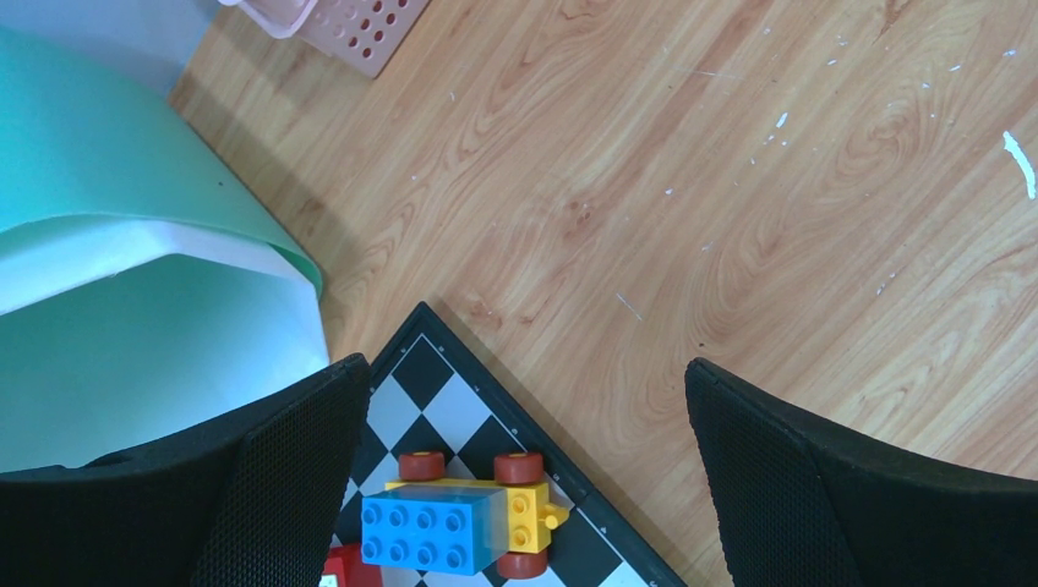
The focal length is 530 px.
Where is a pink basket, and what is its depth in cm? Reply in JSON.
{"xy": [358, 29], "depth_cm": 36.6}
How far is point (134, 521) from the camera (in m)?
0.061
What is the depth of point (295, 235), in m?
0.426
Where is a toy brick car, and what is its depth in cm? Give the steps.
Pixel: (441, 525)
Edge pixels: (361, 513), (568, 516)
Size in the image = √((568 − 361)² + (516 − 513)²) = 207 px
Real size ≈ 10.5 cm
Distance from the camera = focal length × real size ÷ size in the image = 530 × 10.5 ÷ 207 = 26.9 cm
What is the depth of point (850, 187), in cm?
27.0
